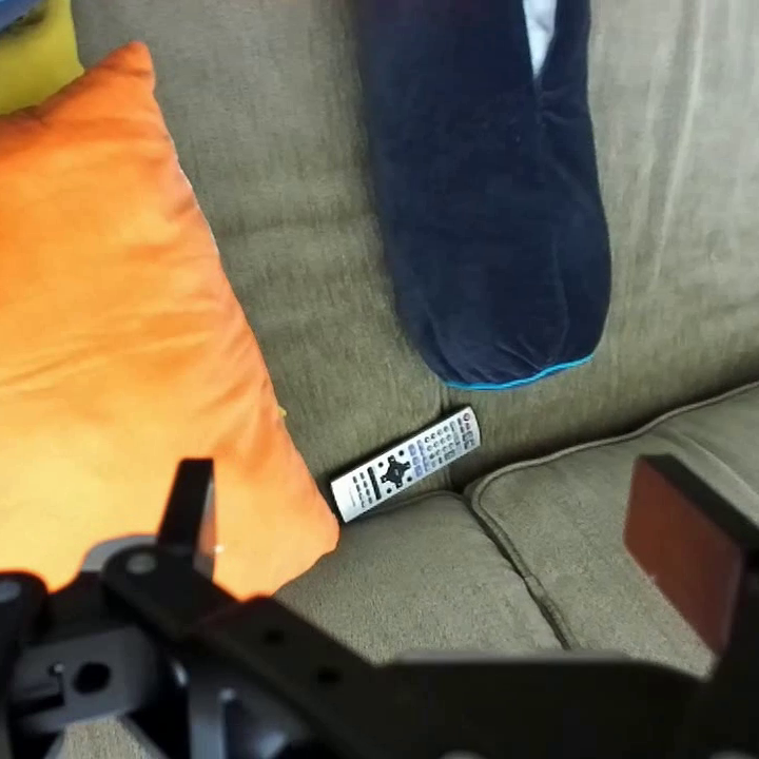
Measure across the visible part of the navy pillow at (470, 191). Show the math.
Real span ≈ 19.0 cm
Endpoints: (375, 199), (596, 181)
Apparent span = √((596 − 375)² + (199 − 181)²) = 222 px
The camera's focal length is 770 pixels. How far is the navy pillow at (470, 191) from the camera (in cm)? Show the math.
Depth = focal length × real span / apparent span = 770 × 19.0 / 222 = 65.9 cm
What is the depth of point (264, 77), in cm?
67.4
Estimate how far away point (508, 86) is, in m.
0.61
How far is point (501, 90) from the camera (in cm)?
61.5
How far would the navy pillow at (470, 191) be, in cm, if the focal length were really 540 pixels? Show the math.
Depth = focal length × real span / apparent span = 540 × 19.0 / 222 = 46.2 cm
